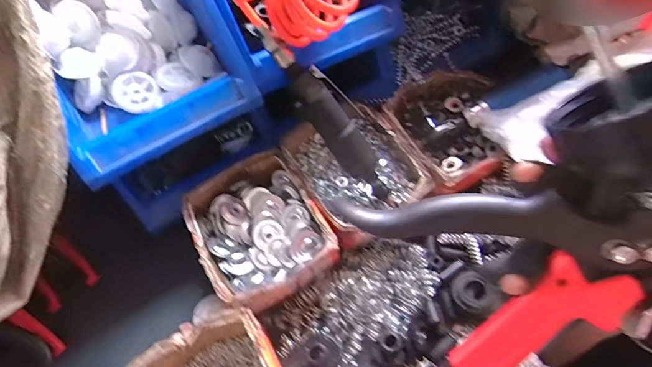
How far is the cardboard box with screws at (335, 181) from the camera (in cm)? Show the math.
Opposite edges: (296, 126), (371, 239)
Real size across the line of sight ≈ 17.3 cm
Size in pixels = √((371 − 296)² + (239 − 126)²) = 136 px
Focal length ≈ 390 px
Distance = focal length × real size / size in pixels = 390 × 17.3 / 136 = 49.6 cm
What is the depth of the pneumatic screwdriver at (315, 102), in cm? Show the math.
Opposite edges: (258, 26), (386, 197)
Real size across the line of sight ≈ 23.8 cm
Size in pixels = √((386 − 258)² + (197 − 26)²) = 214 px
Distance = focal length × real size / size in pixels = 390 × 23.8 / 214 = 43.4 cm
